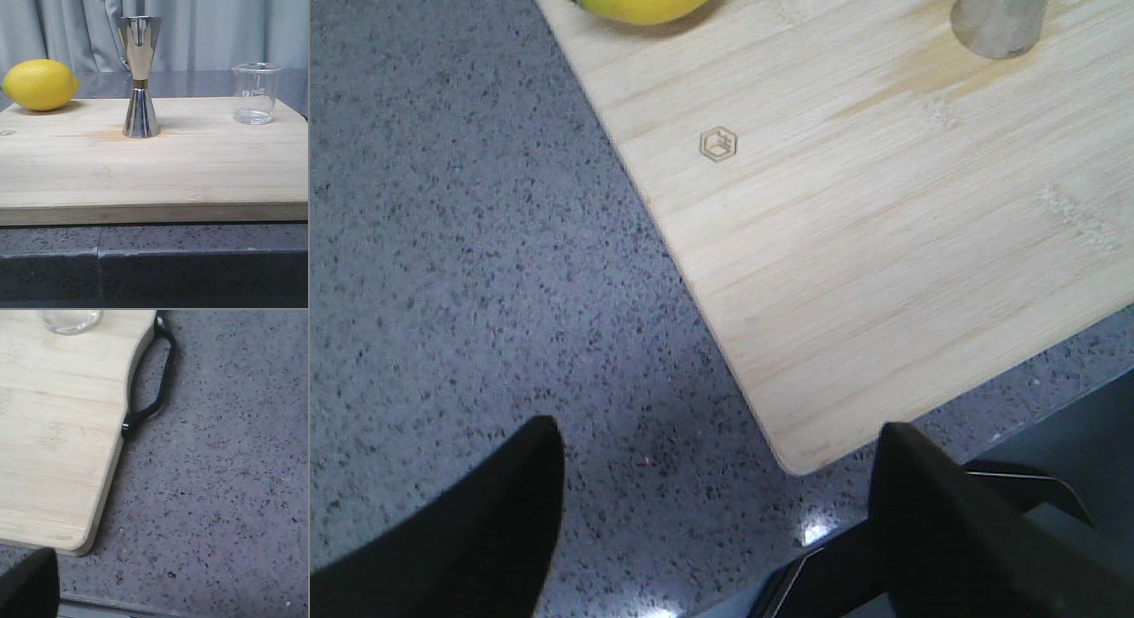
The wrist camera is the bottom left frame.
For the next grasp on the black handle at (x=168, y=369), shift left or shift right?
left
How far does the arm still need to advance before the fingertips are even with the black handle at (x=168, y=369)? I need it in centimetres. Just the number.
20.2
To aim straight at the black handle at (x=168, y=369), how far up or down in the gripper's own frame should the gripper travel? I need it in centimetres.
up: 3.0
